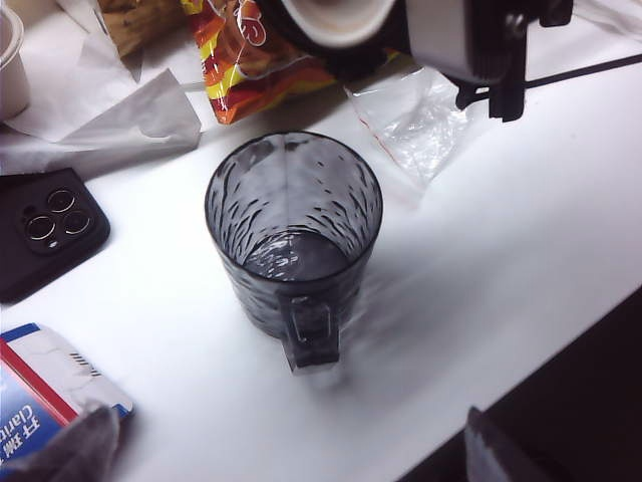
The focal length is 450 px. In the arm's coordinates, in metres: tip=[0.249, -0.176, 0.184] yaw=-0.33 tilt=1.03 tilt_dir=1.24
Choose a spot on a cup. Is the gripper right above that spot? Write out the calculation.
Cup: pixel (293, 226)
Spot straight below the gripper: (306, 473)
Error right in the picture ≈ -0.014 m
Error up in the picture ≈ 0.134 m
Picture right, in the arm's axes = (cos(yaw), sin(yaw)) = (cos(-0.33), sin(-0.33)) = (0.946, -0.324)
Picture up, in the arm's axes = (-sin(yaw), cos(yaw)) = (0.324, 0.946)
Move = error right × picture right + error up × picture up = -0.014 × (0.946, -0.324) + 0.134 × (0.324, 0.946) = (0.030, 0.131) m
Goal = tip + move = (0.249, -0.176) + (0.030, 0.131) = (0.279, -0.045) m
Distance to move = √(0.030² + 0.131²) = 0.134 m
Lined up (within 0.02 m)? 0.134 ≥ 0.02, so no
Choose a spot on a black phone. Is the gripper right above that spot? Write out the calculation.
Black phone: pixel (45, 231)
Spot straight below the gripper: (306, 473)
Error right in the picture ≈ -0.162 m
Error up in the picture ≈ 0.125 m
Picture right, in the arm's axes = (cos(yaw), sin(yaw)) = (cos(-0.33), sin(-0.33)) = (0.946, -0.324)
Picture up, in the arm's axes = (-sin(yaw), cos(yaw)) = (0.324, 0.946)
Move = error right × picture right + error up × picture up = -0.162 × (0.946, -0.324) + 0.125 × (0.324, 0.946) = (-0.113, 0.171) m
Goal = tip + move = (0.249, -0.176) + (-0.113, 0.171) = (0.136, -0.005) m
Distance to move = √((-0.113)² + 0.171²) = 0.205 m
Lined up (within 0.02 m)? 0.205 ≥ 0.02, so no
